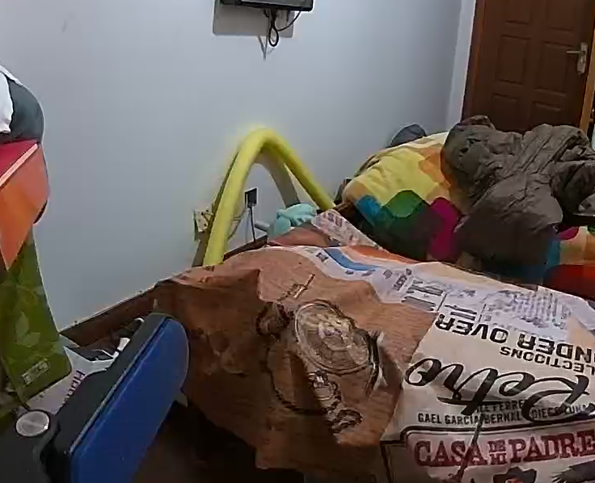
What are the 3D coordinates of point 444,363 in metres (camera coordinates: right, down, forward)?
(0.207, 0.183, 0.689)

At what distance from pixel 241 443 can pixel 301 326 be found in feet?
1.828

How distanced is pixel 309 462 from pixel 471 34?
3.113m

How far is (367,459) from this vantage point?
2.178 feet

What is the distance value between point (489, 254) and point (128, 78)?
3.389 feet

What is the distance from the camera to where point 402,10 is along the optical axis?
7.736 feet

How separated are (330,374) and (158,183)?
0.978 meters

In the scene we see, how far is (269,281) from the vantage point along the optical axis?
80.8 centimetres

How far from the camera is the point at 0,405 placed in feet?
2.341

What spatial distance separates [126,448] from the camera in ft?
0.332

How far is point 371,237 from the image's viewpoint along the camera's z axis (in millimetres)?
1255

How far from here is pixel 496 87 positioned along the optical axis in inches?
120.01

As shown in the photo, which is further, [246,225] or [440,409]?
[246,225]

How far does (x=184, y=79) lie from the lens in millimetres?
1435

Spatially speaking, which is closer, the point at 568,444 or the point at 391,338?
the point at 568,444

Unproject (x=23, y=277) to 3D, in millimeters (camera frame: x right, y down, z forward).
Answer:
(-444, 69, 710)

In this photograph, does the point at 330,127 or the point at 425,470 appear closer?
the point at 425,470

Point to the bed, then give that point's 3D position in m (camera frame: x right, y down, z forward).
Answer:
[506,385], at (0.284, 0.211, 0.635)
